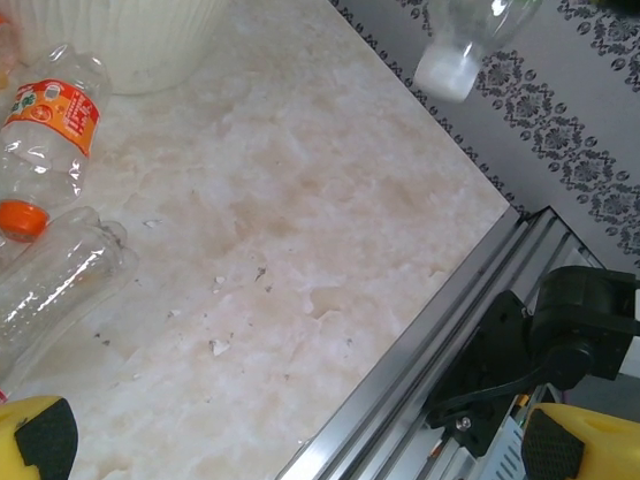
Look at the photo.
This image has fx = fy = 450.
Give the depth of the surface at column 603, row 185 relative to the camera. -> Roughly 62.9 centimetres
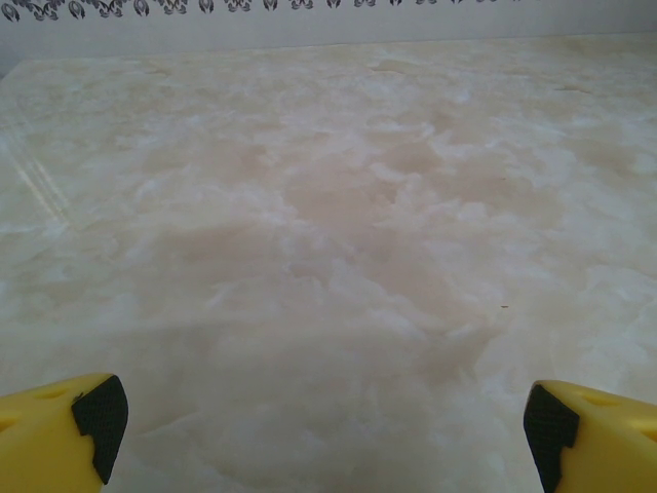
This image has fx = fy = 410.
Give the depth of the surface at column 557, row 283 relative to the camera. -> Roughly 20.2 centimetres
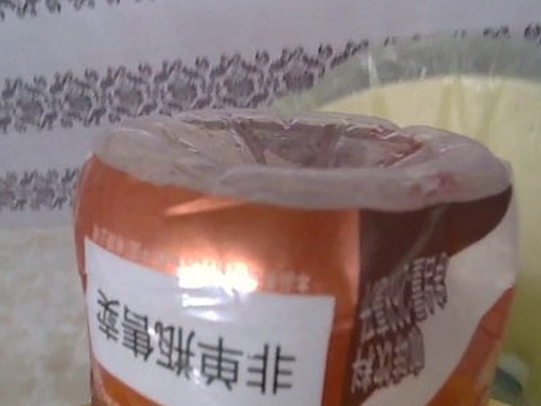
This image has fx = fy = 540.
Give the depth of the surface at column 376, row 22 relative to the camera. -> Roughly 47.5 centimetres
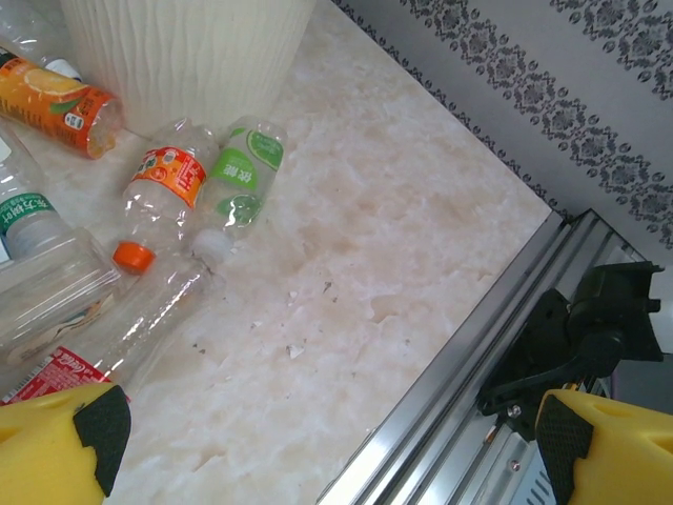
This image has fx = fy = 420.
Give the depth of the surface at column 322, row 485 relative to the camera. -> Roughly 33.4 centimetres
